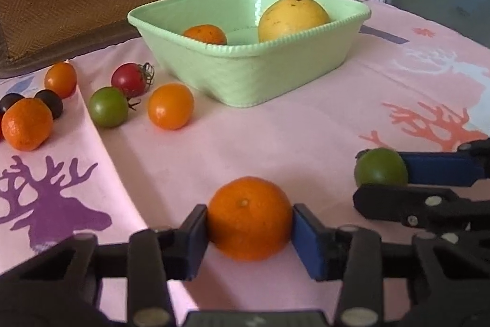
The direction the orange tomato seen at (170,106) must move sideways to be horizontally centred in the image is right.
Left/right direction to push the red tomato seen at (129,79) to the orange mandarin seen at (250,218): right.
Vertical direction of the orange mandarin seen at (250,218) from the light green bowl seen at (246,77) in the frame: down
